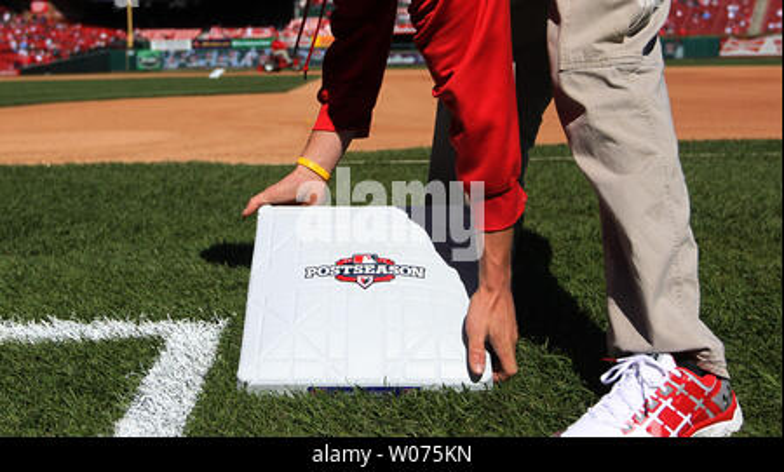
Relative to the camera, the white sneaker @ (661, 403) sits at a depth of 1481mm.
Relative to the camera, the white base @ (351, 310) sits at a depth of 1666mm.
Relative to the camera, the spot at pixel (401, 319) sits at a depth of 1655mm.
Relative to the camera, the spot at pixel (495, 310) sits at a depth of 1550mm.
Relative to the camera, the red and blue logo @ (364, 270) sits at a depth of 1747mm.
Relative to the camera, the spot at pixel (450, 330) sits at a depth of 1639mm.
